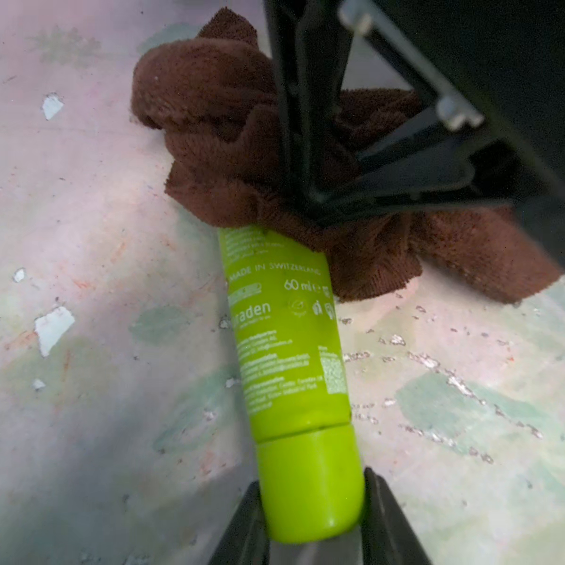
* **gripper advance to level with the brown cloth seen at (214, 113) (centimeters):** 4.8
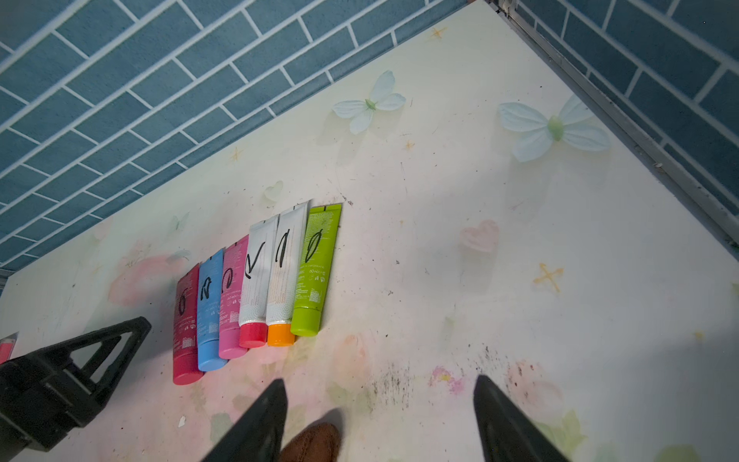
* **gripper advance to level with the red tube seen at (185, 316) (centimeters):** 19.8
